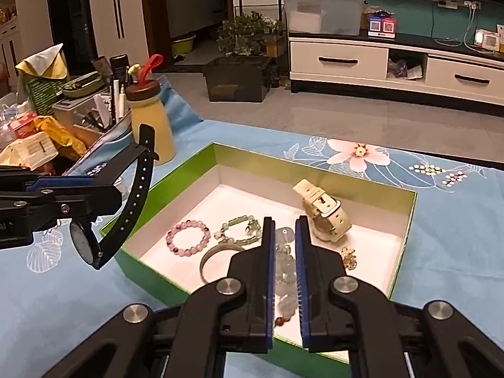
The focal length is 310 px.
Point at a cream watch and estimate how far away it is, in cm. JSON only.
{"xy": [331, 222], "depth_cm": 30.8}
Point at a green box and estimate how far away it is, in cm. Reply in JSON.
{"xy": [240, 182], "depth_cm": 42.2}
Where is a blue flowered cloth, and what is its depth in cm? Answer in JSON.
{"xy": [478, 251], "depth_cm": 30.5}
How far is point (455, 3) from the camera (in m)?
1.61
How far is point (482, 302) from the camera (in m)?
0.24
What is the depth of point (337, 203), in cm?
31.4
